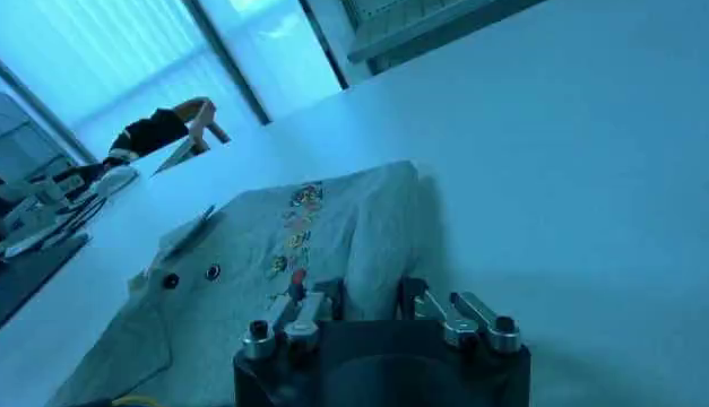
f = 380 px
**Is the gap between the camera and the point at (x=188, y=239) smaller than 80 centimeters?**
yes

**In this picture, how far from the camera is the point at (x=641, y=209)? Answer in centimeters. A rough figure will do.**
18 centimeters

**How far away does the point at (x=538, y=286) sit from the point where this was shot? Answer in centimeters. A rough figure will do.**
17 centimeters

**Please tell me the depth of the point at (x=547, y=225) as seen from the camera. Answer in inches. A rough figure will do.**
8 inches

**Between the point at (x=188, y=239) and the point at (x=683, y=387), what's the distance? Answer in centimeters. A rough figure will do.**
35 centimeters

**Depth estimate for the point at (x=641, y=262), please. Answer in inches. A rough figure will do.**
6 inches

